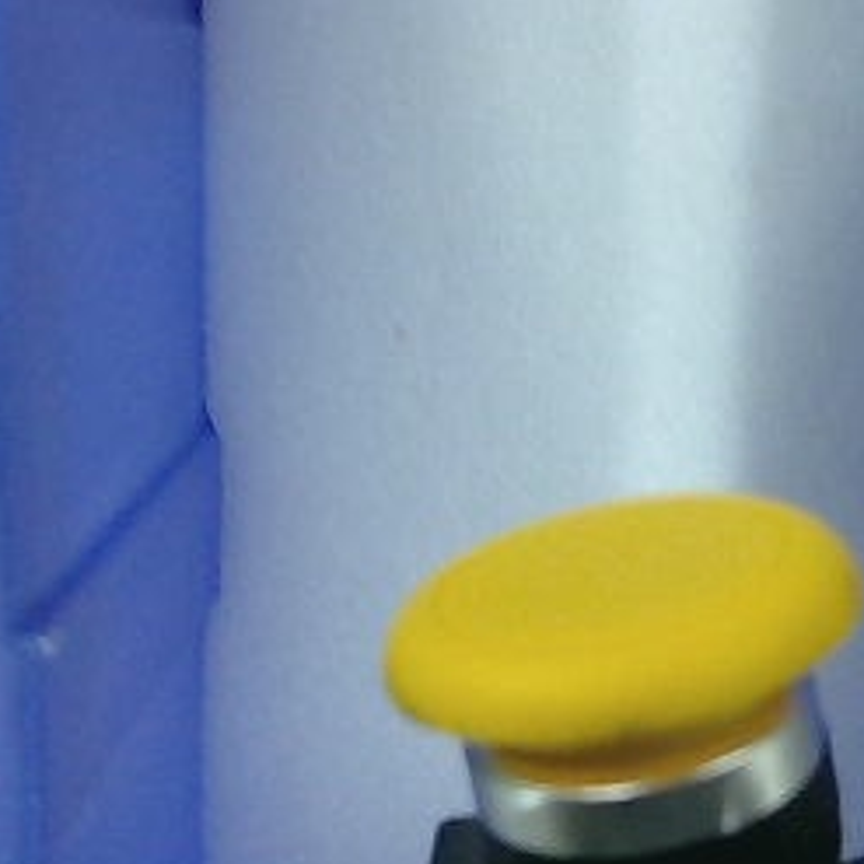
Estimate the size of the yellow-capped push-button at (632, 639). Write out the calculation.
Real span ≈ 4.5 cm
Edge pixels: (388, 659), (852, 623)
Span in pixels = sqrt((852 - 388)^2 + (659 - 623)^2) = 465 px
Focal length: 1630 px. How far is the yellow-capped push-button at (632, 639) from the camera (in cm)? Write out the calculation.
Depth = focal length * real span / span in pixels = 1630 * 4.5 / 465 = 15.8 cm
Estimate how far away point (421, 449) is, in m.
0.291
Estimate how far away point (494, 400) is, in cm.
29.1
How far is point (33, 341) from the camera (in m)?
0.193
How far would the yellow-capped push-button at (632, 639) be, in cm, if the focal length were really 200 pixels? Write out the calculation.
Depth = focal length * real span / span in pixels = 200 * 4.5 / 465 = 1.9 cm
